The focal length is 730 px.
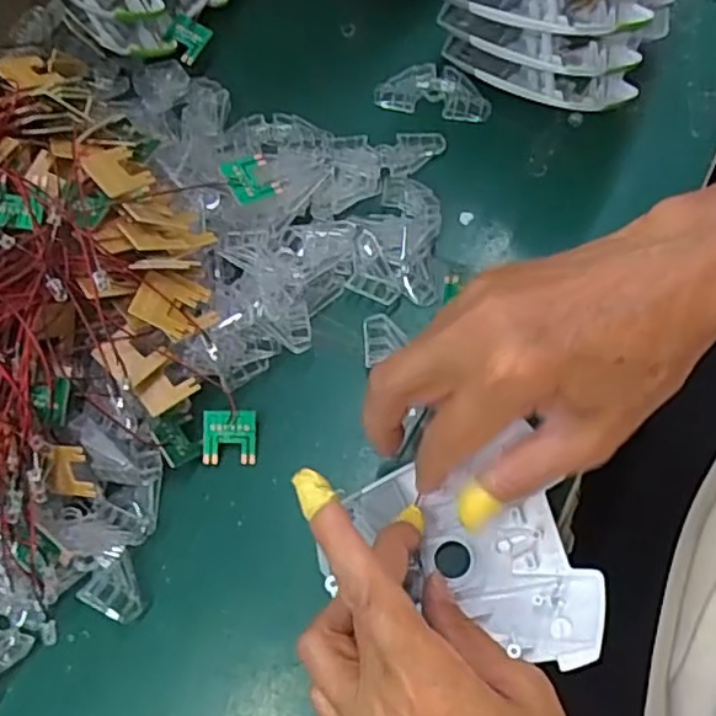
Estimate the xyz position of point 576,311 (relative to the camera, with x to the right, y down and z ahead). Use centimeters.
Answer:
(7.5, -1.6, 25.2)

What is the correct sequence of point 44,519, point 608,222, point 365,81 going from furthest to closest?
point 365,81
point 608,222
point 44,519

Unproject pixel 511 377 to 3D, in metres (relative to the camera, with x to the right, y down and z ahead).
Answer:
(0.051, 0.006, 0.244)

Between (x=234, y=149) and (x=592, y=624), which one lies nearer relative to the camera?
(x=592, y=624)

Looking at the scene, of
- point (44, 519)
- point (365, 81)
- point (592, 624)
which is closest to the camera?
point (592, 624)

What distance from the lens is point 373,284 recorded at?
375mm

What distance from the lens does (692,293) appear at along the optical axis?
0.253 metres

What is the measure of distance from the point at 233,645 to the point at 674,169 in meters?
0.327

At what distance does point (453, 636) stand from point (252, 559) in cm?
10.0

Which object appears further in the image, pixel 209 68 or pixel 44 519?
pixel 209 68

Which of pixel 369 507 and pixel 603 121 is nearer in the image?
pixel 369 507

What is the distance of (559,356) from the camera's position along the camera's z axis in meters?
0.244

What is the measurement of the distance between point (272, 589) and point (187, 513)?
0.054 meters

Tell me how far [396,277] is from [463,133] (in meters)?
0.103

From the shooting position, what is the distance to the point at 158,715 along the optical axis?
0.314 meters

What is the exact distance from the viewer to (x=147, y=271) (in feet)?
1.069

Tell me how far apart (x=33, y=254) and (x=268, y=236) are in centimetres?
11.7

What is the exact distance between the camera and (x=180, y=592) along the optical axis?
333 mm

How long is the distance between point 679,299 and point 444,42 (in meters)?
0.241

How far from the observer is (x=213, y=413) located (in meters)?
0.352

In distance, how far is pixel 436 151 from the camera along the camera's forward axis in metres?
0.406

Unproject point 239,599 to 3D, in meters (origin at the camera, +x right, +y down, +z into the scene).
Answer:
(-0.053, 0.108, 0.330)

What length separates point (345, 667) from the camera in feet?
0.883
